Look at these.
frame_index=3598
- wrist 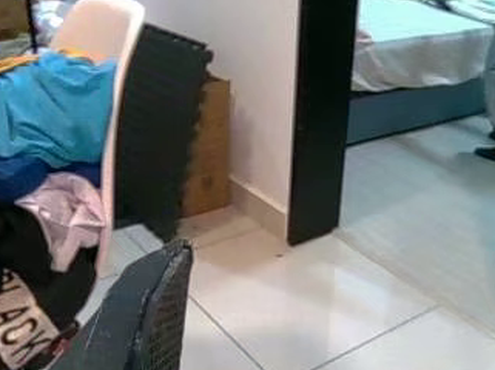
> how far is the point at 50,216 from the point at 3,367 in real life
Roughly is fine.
Roughly 16 cm.
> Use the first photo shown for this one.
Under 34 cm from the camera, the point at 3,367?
No.
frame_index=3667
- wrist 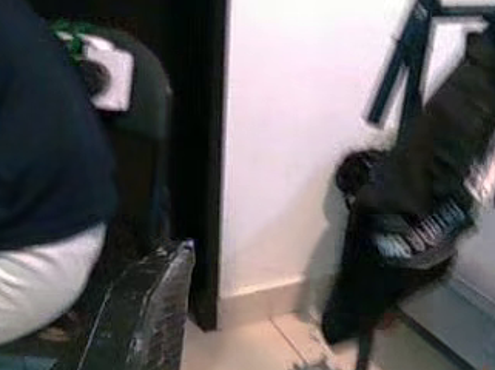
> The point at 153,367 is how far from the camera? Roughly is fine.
Roughly 8 cm.
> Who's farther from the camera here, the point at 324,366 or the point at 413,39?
The point at 324,366.
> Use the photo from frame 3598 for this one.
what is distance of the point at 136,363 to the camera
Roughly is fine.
Roughly 8 cm.
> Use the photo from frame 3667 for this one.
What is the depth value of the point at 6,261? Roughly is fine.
Roughly 76 cm.
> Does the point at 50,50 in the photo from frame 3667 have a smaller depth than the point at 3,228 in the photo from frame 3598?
No.
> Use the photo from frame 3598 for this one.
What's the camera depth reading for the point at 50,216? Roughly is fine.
Roughly 69 cm.
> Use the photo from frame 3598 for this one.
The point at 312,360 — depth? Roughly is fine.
Roughly 124 cm.
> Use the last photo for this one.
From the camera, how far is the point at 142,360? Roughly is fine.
Roughly 8 cm.
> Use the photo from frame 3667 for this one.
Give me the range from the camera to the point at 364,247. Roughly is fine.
Roughly 63 cm.
